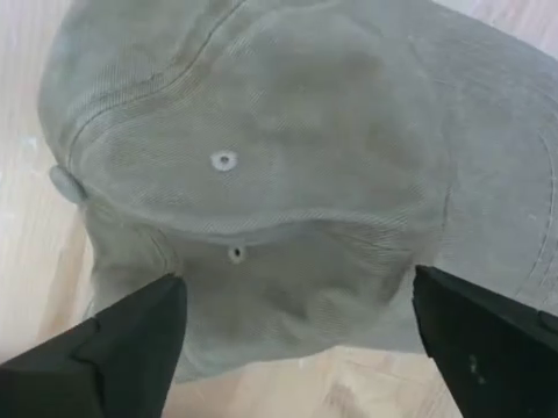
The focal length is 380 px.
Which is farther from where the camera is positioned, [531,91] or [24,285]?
[24,285]

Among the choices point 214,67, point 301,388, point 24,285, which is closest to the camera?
point 214,67

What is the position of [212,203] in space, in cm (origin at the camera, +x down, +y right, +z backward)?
(-0.2, -2.0, -11.1)

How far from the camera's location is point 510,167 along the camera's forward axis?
16.0cm

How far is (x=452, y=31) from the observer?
0.467ft

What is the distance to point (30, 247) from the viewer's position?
0.559ft

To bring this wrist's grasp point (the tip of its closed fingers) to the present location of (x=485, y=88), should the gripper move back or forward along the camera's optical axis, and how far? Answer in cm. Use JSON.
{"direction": "forward", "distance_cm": 4.0}

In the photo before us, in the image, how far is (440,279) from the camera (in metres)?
0.10

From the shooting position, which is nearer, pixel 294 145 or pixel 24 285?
pixel 294 145

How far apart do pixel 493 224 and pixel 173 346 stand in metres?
0.14

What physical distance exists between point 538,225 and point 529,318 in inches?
4.57

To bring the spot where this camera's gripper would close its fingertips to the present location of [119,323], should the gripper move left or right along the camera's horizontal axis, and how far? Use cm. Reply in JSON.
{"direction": "left", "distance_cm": 3.6}

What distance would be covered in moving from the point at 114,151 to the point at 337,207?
0.226ft

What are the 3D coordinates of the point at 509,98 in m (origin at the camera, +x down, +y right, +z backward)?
(-0.044, 0.091, -0.151)

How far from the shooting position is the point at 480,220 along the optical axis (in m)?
0.17

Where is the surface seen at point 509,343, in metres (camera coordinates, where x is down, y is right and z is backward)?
(0.025, 0.043, -0.071)

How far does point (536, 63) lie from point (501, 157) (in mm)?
37

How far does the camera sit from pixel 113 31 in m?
0.11

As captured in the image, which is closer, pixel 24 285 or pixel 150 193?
pixel 150 193

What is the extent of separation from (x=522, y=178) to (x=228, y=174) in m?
0.13

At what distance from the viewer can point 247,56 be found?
10.9 cm

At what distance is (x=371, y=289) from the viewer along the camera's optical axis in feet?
0.38

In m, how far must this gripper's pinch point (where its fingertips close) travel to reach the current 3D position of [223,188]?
0.03

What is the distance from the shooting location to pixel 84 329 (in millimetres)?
68

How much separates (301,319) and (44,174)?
0.13 meters

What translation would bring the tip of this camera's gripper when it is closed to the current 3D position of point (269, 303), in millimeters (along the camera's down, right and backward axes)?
(10, -8, -9)

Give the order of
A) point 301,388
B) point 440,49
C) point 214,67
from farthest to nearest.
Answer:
point 301,388 > point 440,49 > point 214,67
